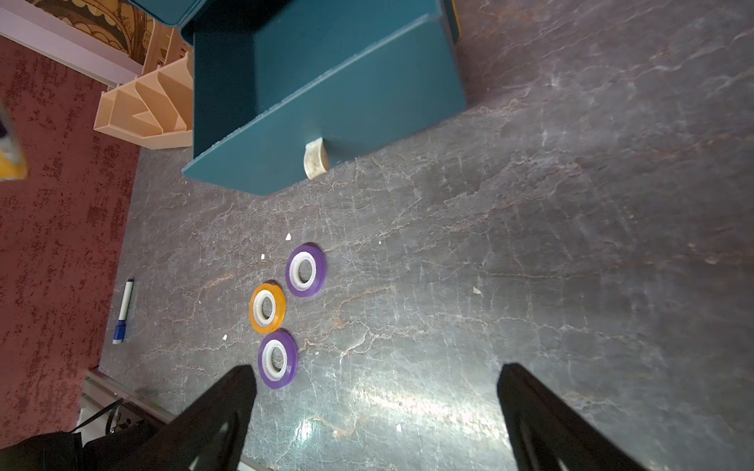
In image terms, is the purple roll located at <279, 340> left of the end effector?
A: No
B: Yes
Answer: B: Yes
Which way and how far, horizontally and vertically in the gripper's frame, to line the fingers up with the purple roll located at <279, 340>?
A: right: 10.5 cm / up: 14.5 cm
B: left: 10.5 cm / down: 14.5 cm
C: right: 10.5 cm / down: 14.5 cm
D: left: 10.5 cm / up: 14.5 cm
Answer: B: left: 10.5 cm / down: 14.5 cm
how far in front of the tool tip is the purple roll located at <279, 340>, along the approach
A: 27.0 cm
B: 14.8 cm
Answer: B: 14.8 cm
